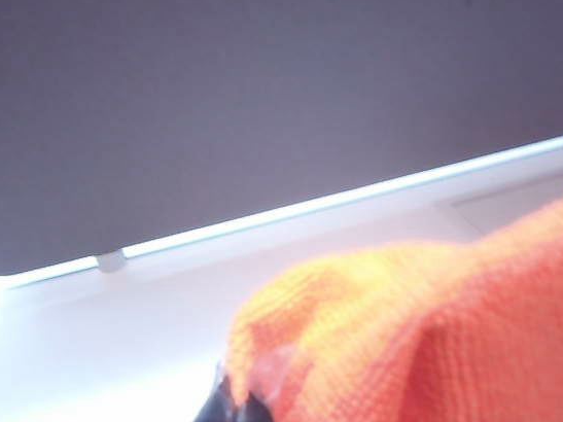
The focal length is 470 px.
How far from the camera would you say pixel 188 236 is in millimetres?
443

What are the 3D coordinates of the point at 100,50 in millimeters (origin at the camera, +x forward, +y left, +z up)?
(300, 116, 102)

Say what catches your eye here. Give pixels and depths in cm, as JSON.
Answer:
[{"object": "cloth", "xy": [440, 353], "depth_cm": 10.7}]

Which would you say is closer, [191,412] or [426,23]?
[191,412]

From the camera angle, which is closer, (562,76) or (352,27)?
(352,27)

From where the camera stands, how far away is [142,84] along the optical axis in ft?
1.057

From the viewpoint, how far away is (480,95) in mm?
433

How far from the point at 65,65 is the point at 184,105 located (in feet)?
0.264

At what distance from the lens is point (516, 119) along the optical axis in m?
0.471

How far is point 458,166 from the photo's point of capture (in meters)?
0.486

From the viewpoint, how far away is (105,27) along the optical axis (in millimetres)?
293

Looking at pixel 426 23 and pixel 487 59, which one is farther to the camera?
pixel 487 59

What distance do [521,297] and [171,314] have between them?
29.8 centimetres

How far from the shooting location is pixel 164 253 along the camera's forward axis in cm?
42.4

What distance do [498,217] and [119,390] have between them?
0.354m

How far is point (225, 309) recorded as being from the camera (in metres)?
0.368

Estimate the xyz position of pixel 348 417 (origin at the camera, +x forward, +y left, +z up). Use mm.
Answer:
(99, -14, -43)

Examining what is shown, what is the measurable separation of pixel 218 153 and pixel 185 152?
2.6cm
